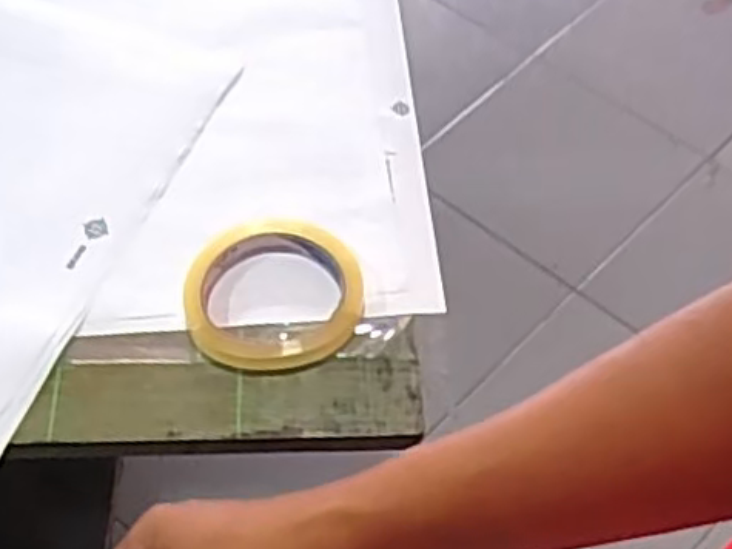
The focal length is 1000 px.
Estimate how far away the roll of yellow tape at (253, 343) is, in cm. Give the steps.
Endpoints: (182, 297), (364, 297)
Physical size ≈ 10.3 cm
Apparent size = 364 - 182 = 182 px
Depth = focal length * physical size / apparent size = 1000 * 10.3 / 182 = 56.6 cm
